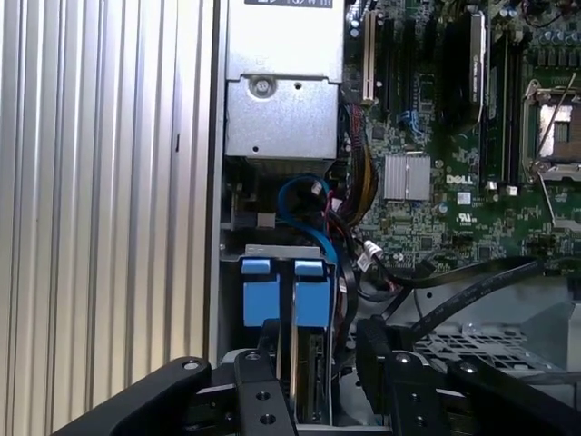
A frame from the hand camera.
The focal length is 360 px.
| depth reading for the power-supply box @ (282, 109) | 20.2 centimetres |
| deeper object, the disk @ (313, 382) vs the surface at (280, 420) | the disk @ (313, 382) |
| the surface at (543, 395) distance to camera | 9.1 centimetres |
| the surface at (262, 389) depth (from camera) | 9.3 centimetres |
